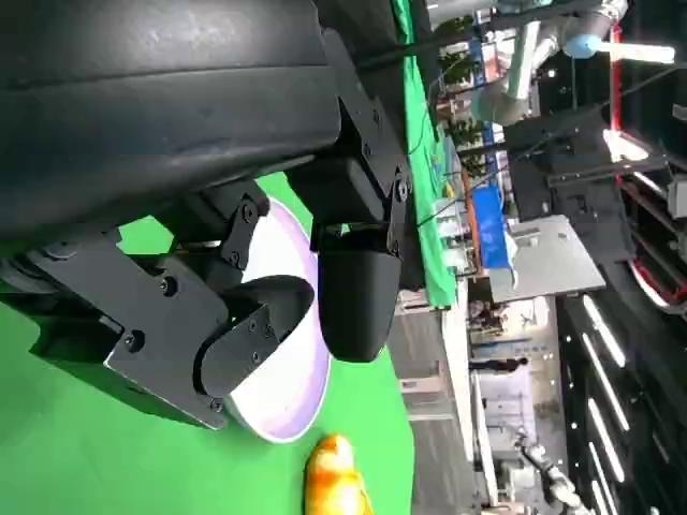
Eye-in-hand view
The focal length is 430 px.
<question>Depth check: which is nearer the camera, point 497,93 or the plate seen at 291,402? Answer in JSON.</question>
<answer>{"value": "plate seen at 291,402"}</answer>
